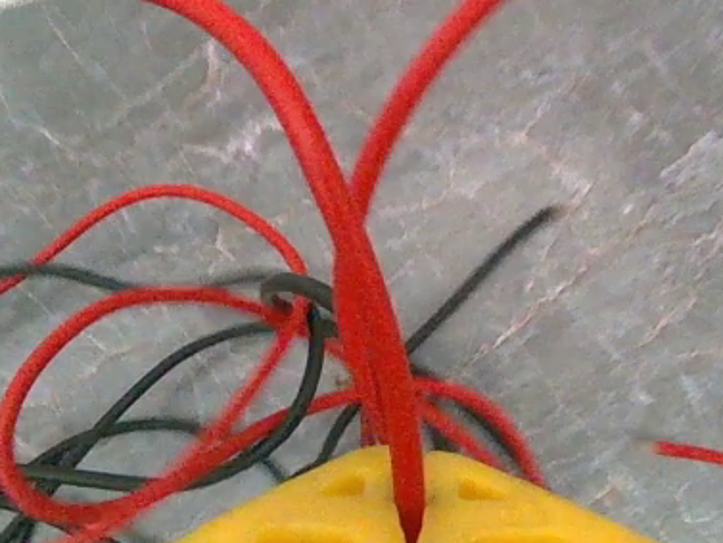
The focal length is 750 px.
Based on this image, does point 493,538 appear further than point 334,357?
No

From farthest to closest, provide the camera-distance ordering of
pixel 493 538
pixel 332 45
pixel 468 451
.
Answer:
pixel 332 45
pixel 468 451
pixel 493 538

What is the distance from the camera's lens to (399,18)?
8.74 inches

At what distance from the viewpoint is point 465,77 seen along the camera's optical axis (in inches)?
8.56

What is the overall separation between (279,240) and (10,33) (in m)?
0.109

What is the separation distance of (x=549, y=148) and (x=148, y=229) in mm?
118

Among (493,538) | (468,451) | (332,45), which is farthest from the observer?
(332,45)

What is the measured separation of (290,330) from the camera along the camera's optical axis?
213 mm

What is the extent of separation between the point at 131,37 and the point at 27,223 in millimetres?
64

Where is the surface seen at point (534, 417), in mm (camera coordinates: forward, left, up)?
(202, -47, -39)

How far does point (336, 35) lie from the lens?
224 mm

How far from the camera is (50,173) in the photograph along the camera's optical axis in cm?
22.7

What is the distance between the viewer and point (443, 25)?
0.218 m

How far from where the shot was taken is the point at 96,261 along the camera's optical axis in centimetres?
22.2

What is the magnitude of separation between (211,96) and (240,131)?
0.014 m

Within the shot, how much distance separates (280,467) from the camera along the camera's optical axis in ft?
0.682

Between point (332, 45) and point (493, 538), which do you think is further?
point (332, 45)

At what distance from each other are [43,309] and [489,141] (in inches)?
5.37

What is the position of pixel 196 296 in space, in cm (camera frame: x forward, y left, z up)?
(21.5, 4.6, -0.7)

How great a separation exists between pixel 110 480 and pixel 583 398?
0.422 ft

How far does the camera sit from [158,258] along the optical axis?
0.721ft

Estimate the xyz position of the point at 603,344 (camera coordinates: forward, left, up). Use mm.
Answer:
(203, -66, -20)
